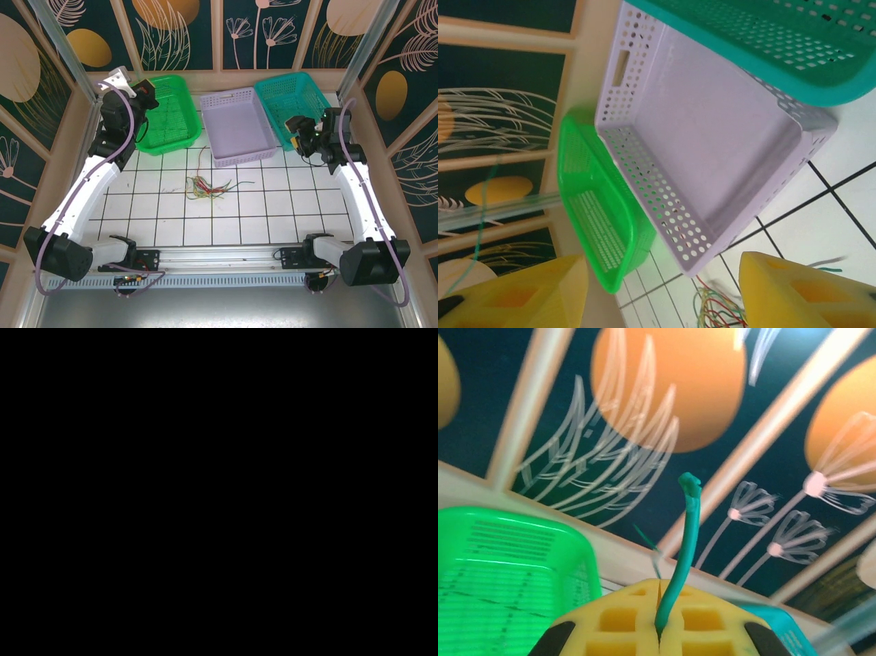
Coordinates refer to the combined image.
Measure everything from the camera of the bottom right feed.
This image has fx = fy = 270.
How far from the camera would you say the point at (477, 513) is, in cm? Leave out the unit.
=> 43.6
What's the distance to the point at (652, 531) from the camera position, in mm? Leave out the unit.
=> 556
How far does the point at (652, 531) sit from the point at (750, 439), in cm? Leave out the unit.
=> 25.9
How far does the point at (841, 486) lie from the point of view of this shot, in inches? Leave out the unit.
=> 20.3
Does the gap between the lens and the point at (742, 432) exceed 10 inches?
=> yes
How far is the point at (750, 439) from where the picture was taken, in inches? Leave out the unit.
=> 18.0
